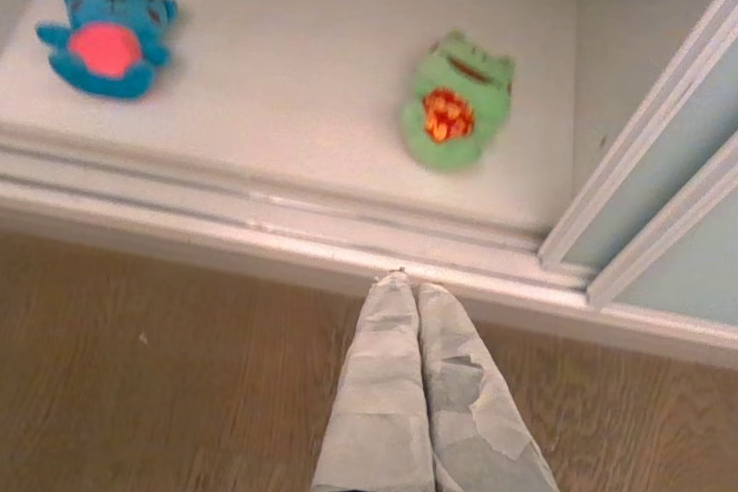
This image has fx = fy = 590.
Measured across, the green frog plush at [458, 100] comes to 4.8 inches.
